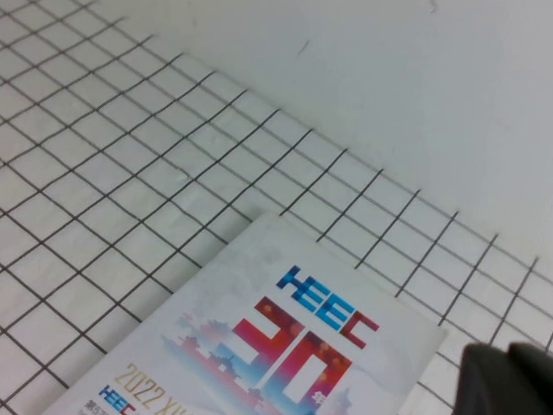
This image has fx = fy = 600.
Prompt: How far back from the lens is the point at (138, 111) in cm?
Response: The point at (138, 111) has a depth from the camera of 69.0 cm.

Prompt: What distance is the book at (255, 362) from the camera at in cm?
Response: Measured from the camera, the book at (255, 362) is 50.7 cm away.

Prompt: Who's farther from the camera here, the point at (174, 32) or the point at (215, 343)?
Response: Out of the point at (174, 32) and the point at (215, 343), the one further from the camera is the point at (174, 32).

Prompt: Is the point at (174, 403) nearer the camera than the point at (438, 12) is?
Response: Yes.

Prompt: For this image, determine the depth of the point at (74, 299). Give it in cm.
Response: The depth of the point at (74, 299) is 52.0 cm.

Prompt: How far back from the lens is the point at (31, 337) in cm?
Response: Along the camera's viewing axis, the point at (31, 337) is 48.9 cm out.

